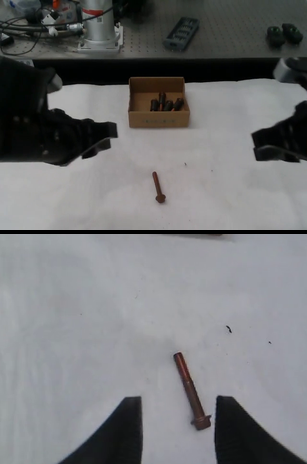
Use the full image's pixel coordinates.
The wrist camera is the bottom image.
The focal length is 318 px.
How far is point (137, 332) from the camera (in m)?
0.285
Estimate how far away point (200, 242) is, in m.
0.350
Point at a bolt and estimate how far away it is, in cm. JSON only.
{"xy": [191, 391], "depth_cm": 28.5}
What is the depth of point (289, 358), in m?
0.369
